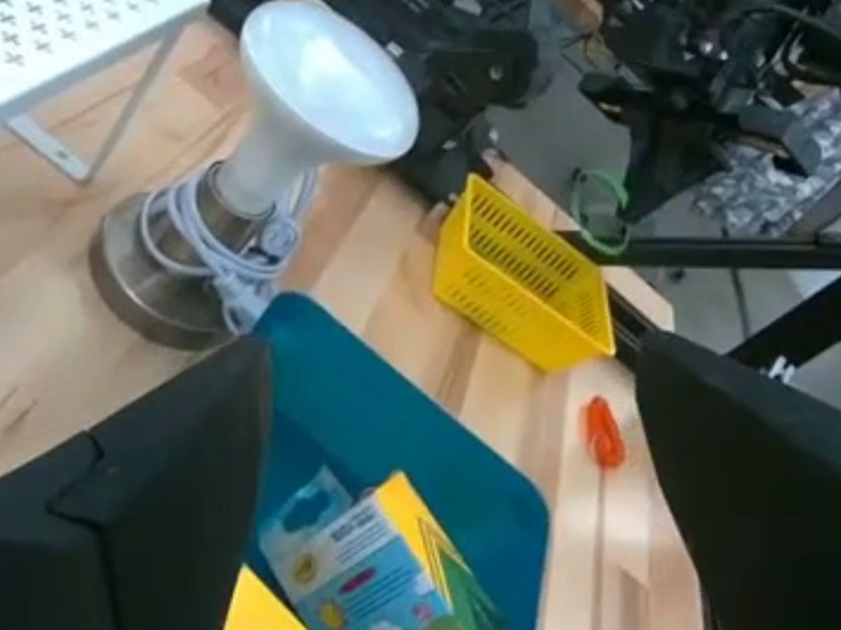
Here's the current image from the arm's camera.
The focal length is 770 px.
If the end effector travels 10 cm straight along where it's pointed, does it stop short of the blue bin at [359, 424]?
Yes
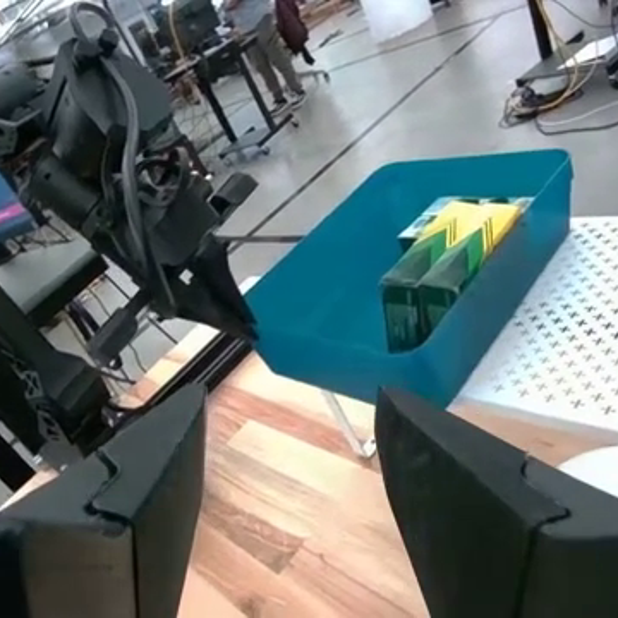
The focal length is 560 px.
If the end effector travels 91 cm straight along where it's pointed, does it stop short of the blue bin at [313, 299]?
No
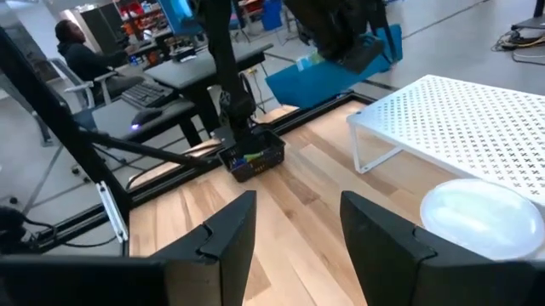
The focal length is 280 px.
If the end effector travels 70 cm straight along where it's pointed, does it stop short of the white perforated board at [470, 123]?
No
